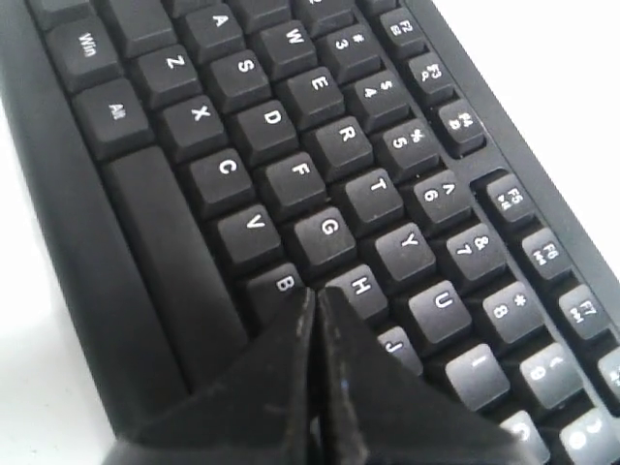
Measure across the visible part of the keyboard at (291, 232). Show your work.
Actual size: about 15.8 cm
Opposite edges: (44, 232), (582, 232)
Apparent size = 582 - 44 = 538 px
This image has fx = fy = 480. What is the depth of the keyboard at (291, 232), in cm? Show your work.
Distance = focal length * actual size / apparent size = 480 * 15.8 / 538 = 14.1 cm
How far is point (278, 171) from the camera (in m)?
0.138
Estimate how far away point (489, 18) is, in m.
0.196
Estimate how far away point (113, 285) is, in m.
0.127
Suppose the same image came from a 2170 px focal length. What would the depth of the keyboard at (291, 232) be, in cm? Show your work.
Distance = focal length * actual size / apparent size = 2170 * 15.8 / 538 = 63.7 cm
